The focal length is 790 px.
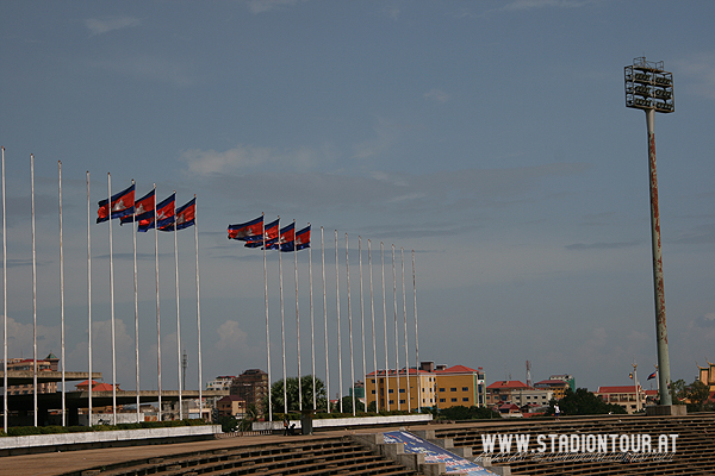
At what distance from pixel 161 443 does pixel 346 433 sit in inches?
358

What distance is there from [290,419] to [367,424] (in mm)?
5295

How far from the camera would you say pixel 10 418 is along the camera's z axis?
197 ft

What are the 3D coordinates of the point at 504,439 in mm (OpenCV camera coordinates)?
(7302, 10022, 39094)

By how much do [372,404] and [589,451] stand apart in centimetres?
2397

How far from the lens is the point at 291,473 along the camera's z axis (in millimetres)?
27297

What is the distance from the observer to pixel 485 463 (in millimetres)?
34969

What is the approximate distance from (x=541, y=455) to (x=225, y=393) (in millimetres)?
28071

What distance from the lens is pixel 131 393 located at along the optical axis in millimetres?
57531

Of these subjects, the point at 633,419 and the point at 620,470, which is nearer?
the point at 620,470

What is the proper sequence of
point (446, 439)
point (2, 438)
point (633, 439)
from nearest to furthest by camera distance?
point (2, 438) < point (446, 439) < point (633, 439)

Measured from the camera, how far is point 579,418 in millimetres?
53250

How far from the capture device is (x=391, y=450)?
3350 centimetres

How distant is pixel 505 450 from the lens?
3803cm

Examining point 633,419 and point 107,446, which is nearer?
point 107,446

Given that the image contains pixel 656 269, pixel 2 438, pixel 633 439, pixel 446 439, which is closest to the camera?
pixel 2 438

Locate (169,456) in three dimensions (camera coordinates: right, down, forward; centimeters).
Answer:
(-573, 668, 2406)

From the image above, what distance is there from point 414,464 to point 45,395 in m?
30.1

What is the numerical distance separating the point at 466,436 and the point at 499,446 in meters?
1.68

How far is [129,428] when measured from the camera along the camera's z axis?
3422 centimetres

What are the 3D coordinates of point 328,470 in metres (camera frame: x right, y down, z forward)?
(-1.06, 8.49, 28.72)

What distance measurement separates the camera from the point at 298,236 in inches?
1906

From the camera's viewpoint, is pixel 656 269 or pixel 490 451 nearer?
pixel 490 451
